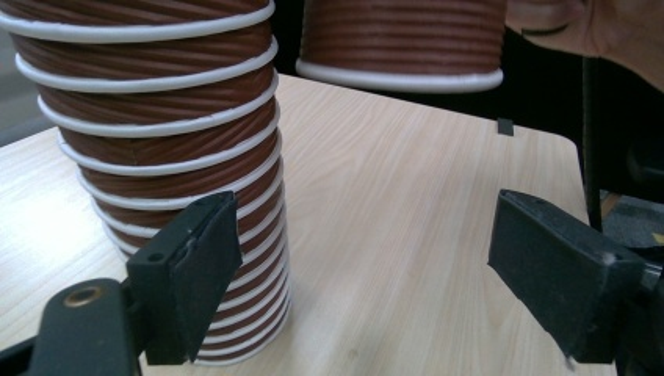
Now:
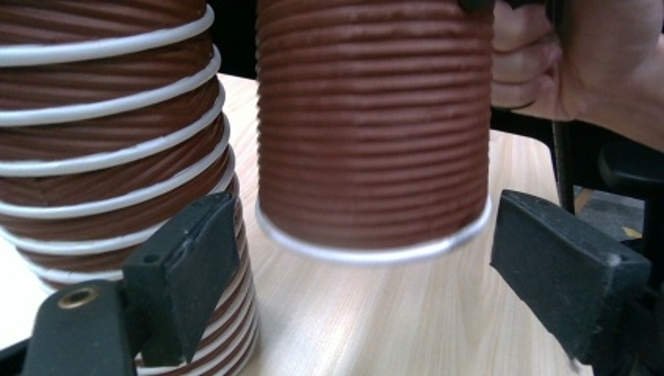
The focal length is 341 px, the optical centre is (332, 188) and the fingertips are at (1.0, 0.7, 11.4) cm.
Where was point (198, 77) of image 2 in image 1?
[261, 58]
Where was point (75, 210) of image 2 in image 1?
[158, 170]
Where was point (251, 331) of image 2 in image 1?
[285, 302]
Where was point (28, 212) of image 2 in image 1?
[121, 170]
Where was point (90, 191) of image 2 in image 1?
[171, 154]
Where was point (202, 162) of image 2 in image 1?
[259, 135]
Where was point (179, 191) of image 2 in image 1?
[239, 160]
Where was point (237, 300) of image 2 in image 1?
[275, 270]
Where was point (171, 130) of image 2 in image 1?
[238, 104]
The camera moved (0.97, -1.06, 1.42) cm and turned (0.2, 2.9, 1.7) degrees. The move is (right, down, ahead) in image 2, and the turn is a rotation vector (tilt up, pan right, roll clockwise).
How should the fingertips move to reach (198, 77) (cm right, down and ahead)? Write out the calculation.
Match in image 1: (261, 58)
Lens distortion: small
Without the rotation = (261, 58) rotated by (-0.2, -2.9, -1.7) degrees = (239, 60)
Disparity in x = 239 - 198 = 41 px
Pixels from centre = 239 - 332 = -93 px
Depth = (focal length · move right - pixels from centre · move ahead) / disparity = (341 · 0.97 - (-93) · 1.42) / 41 = (330.77 - (-132.06)) / 41 = 462.83 / 41 = 11.3 cm
Right of the camera = (x - centre x) · depth / focal length = (198 - 332) · 11.3 / 341 = -4.4 cm
Down from the camera = (y - centre y) · depth / focal length = (77 - 188) · 11.3 / 341 = -3.7 cm
Offset = (right, down, depth) - fingertips = (-4.4, -3.7, 11.3) - (1.0, 0.7, 11.4) = (-5.4, -4.4, -0.1) cm
Between the fingers? no
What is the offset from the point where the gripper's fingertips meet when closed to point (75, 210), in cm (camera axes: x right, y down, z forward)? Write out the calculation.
Match in image 1: (158, 170)
Lens distortion: small
Without the rotation = (158, 170) rotated by (-0.2, -2.9, -1.7) degrees = (135, 176)
Disparity in x = 135 - 75 = 60 px
Pixels from centre = 135 - 332 = -197 px
Depth = (focal length · move right - pixels from centre · move ahead) / disparity = (341 · 0.97 - (-197) · 1.42) / 60 = (330.77 - (-279.74)) / 60 = 610.51 / 60 = 10.2 cm
Right of the camera = (x - centre x) · depth / focal length = (75 - 332) · 10.2 / 341 = -7.7 cm
Down from the camera = (y - centre y) · depth / focal length = (210 - 188) · 10.2 / 341 = 0.7 cm
Offset = (right, down, depth) - fingertips = (-7.7, 0.7, 10.2) - (1.0, 0.7, 11.4) = (-8.7, 0.0, -1.2) cm
Between the fingers? no
